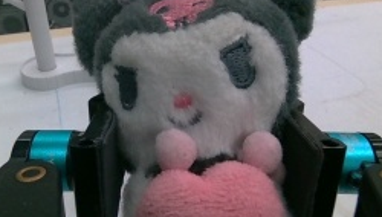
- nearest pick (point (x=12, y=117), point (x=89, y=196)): Point (x=89, y=196)
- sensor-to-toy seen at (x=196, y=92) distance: 77 mm
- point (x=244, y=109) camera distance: 79 mm
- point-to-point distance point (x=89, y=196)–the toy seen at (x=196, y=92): 35 mm
